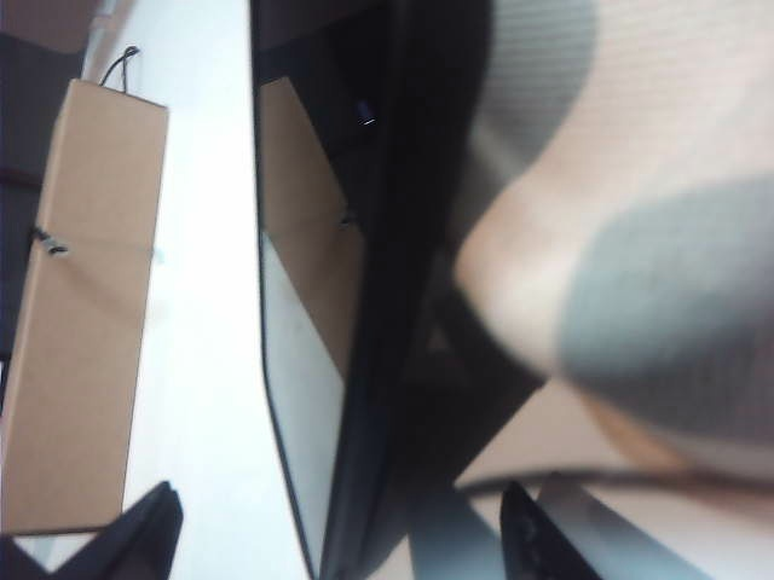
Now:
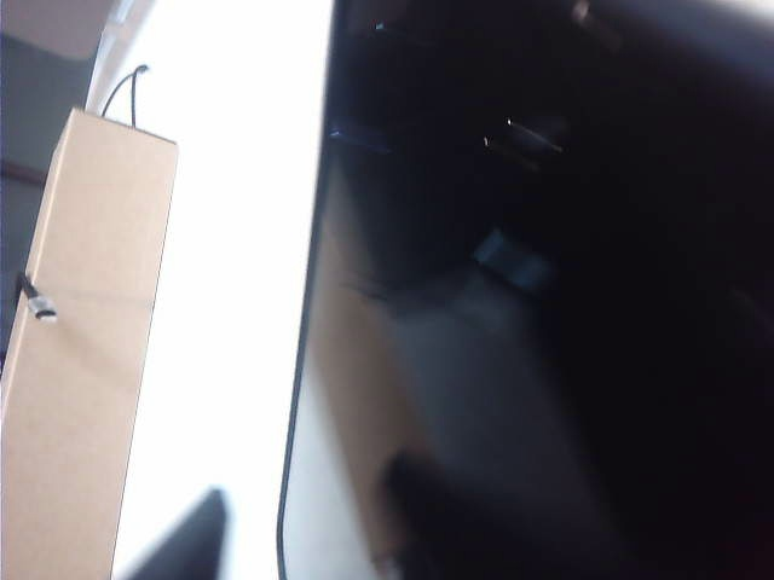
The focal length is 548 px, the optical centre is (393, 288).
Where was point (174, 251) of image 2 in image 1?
[169, 199]
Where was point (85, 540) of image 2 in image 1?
[101, 455]
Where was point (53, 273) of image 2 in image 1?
[62, 222]
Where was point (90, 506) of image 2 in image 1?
[104, 425]
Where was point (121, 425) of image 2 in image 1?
[129, 356]
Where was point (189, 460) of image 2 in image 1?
[190, 361]
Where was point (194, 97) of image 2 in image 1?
[180, 63]
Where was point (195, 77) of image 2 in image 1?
[181, 47]
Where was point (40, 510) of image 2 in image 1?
[59, 427]
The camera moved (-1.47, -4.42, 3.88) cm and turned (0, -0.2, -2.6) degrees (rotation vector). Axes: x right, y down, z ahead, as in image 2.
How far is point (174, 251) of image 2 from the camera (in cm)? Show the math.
In image 1: (169, 199)
Lens distortion: small
Corrected for the turn = (169, 199) rotated by (0, 0.2, 2.6) degrees = (175, 189)
Disparity in y = 189 - 251 = -62 px
Pixels from centre = 189 - 288 = -99 px
Depth = (focal length * move down - pixels from centre * move ahead) / disparity = (548 * (-4.42) - (-99) * 3.88) / (-62) = (-2422.16 - (-384.12)) / (-62) = -2038.04 / (-62) = 32.9 cm
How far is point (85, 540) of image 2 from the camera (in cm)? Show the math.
In image 1: (101, 455)
Lens distortion: small
Corrected for the turn = (101, 455) rotated by (0, 0.2, 2.6) degrees = (96, 441)
Disparity in y = 441 - 540 = -99 px
Pixels from centre = 441 - 288 = 153 px
Depth = (focal length * move down - pixels from centre * move ahead) / disparity = (548 * (-4.42) - 153 * 3.88) / (-99) = (-2422.16 - 593.64) / (-99) = -3015.8 / (-99) = 30.5 cm
